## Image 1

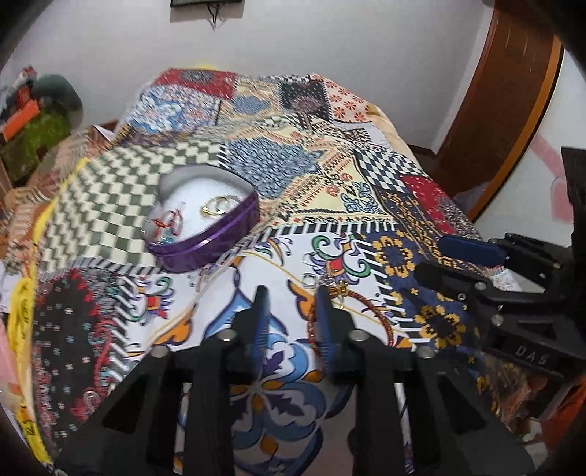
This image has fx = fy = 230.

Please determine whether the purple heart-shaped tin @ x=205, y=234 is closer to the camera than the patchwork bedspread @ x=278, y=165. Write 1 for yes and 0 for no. 1
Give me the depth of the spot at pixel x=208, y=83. 49.9 cm
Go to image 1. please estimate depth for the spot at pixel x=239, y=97 53.2 cm
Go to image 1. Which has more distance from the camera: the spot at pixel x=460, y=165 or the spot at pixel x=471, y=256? the spot at pixel x=460, y=165
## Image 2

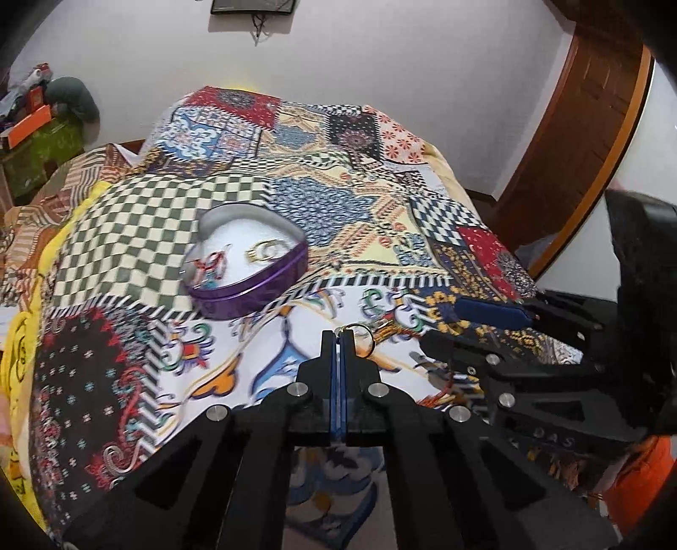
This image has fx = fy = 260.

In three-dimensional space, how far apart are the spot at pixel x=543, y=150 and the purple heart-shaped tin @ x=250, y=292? 217.7 cm
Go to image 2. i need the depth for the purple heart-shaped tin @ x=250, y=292 16.9 cm
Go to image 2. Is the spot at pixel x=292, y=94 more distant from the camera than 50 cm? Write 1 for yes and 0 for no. 1
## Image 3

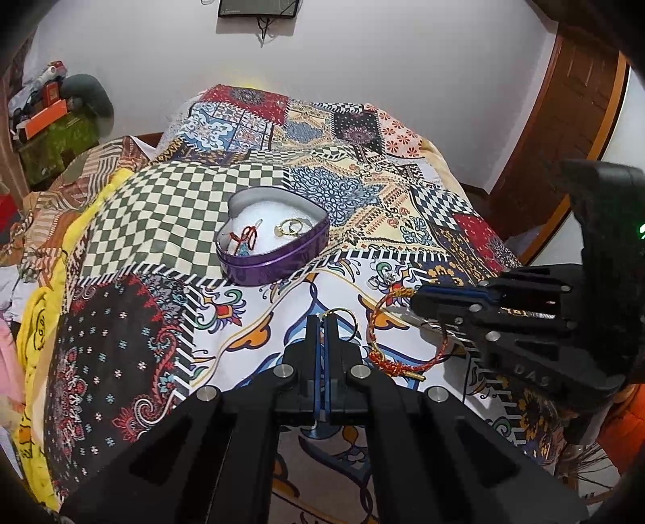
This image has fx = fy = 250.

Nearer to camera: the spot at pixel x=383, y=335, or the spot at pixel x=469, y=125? the spot at pixel x=383, y=335
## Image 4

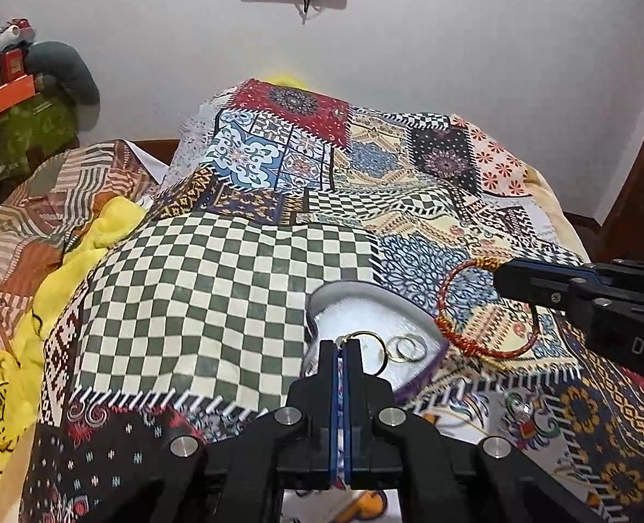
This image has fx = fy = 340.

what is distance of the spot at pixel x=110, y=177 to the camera 75.0 cm
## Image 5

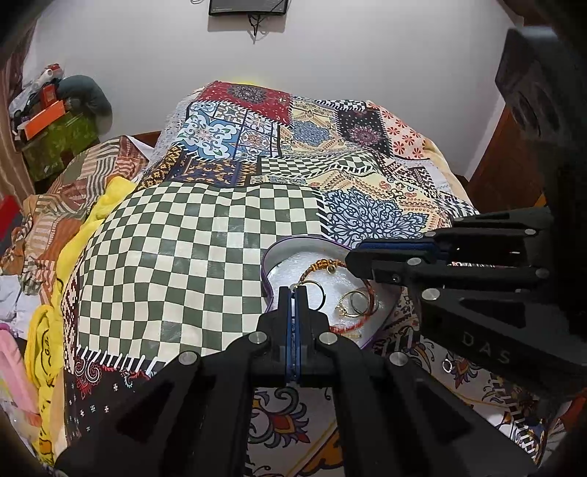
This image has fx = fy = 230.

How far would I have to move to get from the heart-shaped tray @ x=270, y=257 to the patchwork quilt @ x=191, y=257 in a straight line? 6.8 cm
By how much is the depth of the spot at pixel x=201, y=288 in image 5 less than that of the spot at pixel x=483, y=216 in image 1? 76.4 cm
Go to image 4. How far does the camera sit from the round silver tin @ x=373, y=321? 23.0 cm
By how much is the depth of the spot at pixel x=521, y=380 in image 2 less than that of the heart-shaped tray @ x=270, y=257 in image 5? 8.1 cm
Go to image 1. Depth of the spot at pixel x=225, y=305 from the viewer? 12.7 cm
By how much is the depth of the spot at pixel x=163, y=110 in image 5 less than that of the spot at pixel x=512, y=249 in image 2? 56.2 cm
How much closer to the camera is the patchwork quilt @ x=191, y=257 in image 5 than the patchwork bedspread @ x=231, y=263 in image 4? 9.9 cm
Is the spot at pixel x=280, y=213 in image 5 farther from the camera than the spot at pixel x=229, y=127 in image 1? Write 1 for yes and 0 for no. 0
